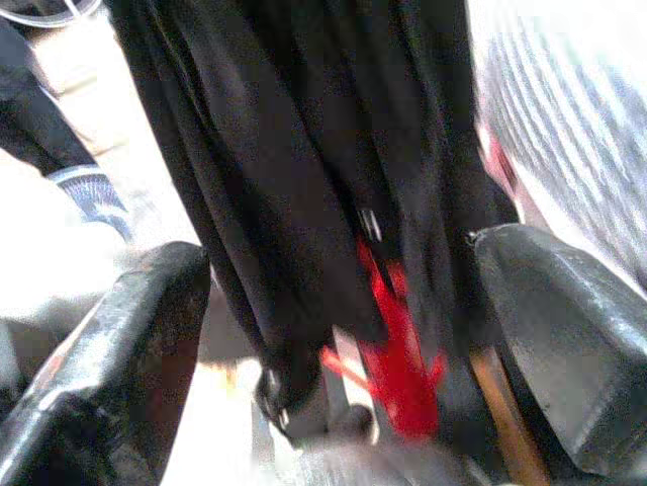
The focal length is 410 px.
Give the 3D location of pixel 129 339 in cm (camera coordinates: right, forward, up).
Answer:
(-2.9, 6.0, -1.5)

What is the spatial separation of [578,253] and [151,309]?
0.074 metres

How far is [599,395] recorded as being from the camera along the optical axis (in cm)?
6.3

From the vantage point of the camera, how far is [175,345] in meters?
0.073

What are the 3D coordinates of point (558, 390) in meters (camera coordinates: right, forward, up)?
(0.042, 0.072, -0.027)

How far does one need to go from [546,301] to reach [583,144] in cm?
11.1

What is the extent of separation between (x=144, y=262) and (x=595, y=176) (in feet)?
0.530

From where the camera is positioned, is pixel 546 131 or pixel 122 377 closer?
pixel 122 377

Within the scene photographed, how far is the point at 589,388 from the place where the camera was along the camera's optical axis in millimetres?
65

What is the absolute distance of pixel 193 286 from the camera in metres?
0.084

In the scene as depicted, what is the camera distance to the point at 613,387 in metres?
0.060

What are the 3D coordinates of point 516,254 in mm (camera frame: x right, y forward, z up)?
(38, 82, -3)

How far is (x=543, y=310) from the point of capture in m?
0.075

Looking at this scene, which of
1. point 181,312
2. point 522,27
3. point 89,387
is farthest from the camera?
point 522,27

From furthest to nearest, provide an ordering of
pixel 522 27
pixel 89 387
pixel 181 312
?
pixel 522 27, pixel 181 312, pixel 89 387

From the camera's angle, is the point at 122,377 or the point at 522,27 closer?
the point at 122,377

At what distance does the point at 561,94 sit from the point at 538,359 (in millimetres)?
124

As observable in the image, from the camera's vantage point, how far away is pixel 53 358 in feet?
0.187

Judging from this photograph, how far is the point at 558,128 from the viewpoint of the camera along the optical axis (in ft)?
0.544

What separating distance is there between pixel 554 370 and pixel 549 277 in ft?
0.055

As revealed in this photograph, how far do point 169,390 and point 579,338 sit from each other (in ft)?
0.228

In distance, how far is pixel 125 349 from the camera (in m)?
0.059
